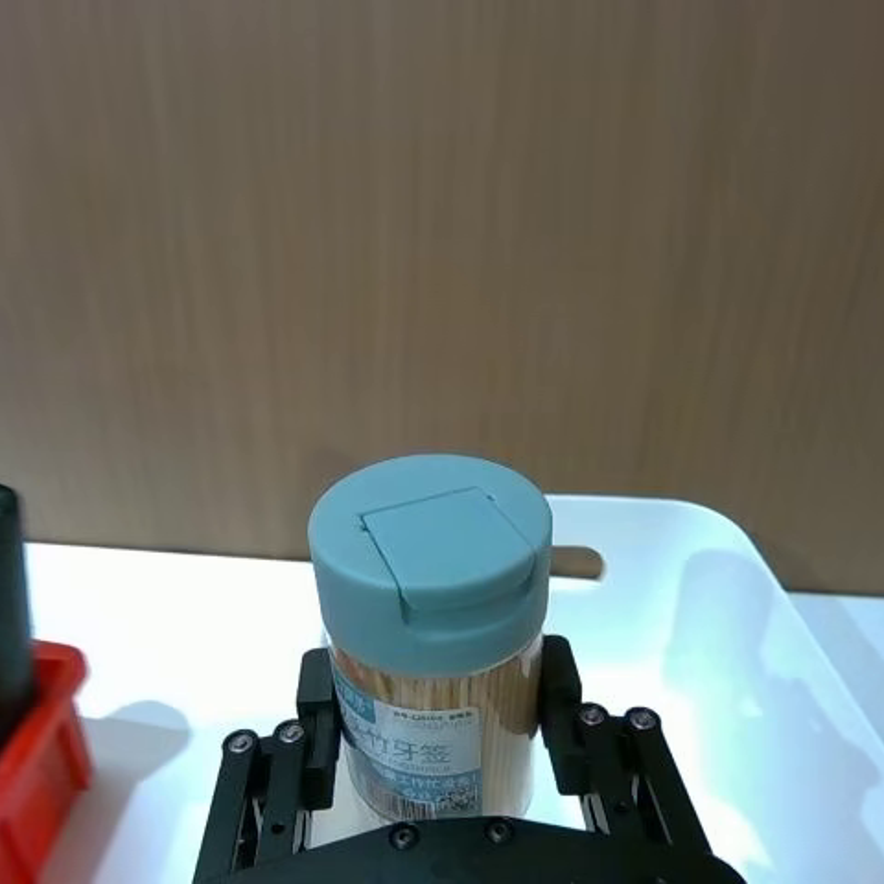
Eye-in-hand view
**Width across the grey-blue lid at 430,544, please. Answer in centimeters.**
4.0 cm

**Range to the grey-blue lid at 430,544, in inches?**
4.8 in

